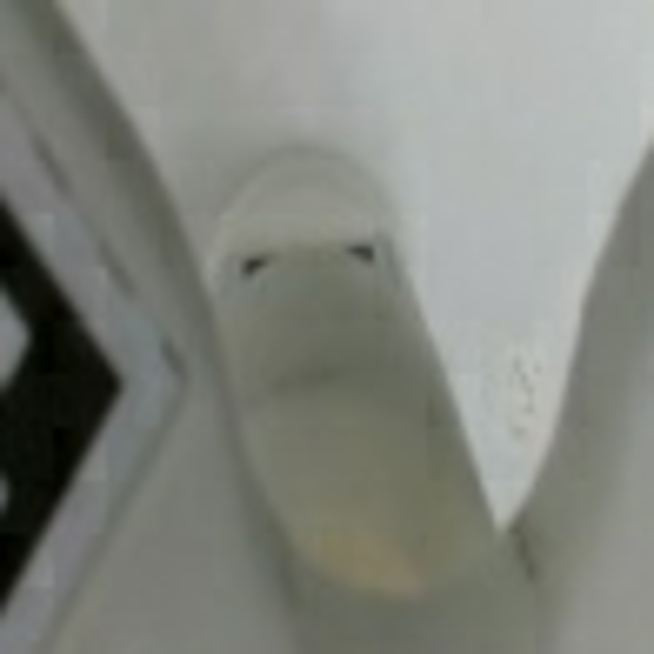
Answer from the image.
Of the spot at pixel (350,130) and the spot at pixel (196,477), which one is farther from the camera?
The spot at pixel (350,130)
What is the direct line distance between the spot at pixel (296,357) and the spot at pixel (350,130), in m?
About 0.084 meters
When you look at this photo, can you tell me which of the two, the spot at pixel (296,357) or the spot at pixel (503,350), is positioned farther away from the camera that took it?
The spot at pixel (503,350)
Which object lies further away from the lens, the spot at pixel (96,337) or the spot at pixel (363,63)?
The spot at pixel (363,63)
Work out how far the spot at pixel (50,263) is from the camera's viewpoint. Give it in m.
About 0.060 meters
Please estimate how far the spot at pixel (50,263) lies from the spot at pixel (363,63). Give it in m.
About 0.142 meters
